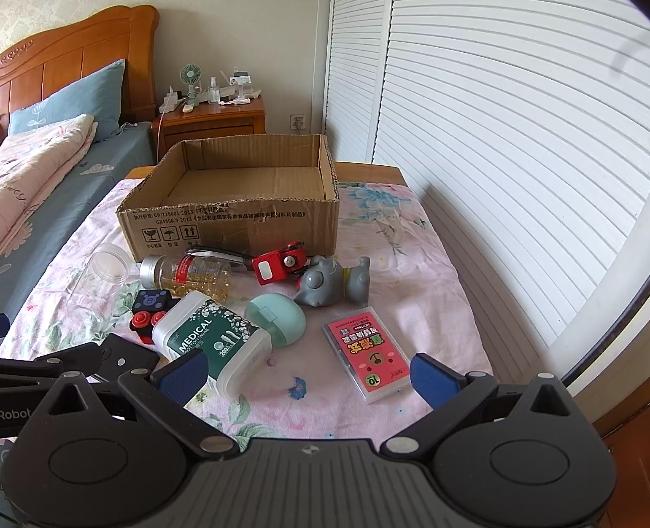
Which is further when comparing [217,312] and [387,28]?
[387,28]

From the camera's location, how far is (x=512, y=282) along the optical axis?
1.419ft

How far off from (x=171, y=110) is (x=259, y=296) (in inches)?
50.13

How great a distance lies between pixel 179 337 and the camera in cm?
22.3

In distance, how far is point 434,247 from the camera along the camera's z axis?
1.283ft

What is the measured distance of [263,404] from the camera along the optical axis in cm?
23.0

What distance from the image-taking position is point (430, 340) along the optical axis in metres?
0.28

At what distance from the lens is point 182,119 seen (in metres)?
1.06

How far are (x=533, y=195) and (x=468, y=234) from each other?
17.5 cm

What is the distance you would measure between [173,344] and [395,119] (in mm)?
754

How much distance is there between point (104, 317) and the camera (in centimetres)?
27.7

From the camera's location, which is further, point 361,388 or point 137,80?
point 137,80

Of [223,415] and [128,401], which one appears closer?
[128,401]

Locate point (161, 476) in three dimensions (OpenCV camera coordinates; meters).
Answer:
(-0.029, 0.037, 0.040)

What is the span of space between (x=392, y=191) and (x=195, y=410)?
17.23 inches

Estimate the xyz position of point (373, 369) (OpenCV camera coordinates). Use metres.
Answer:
(0.041, 0.087, 0.250)

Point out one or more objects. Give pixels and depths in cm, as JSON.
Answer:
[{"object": "louvred shutters", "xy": [510, 139], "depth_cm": 39.2}]

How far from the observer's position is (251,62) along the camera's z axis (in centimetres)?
130.3
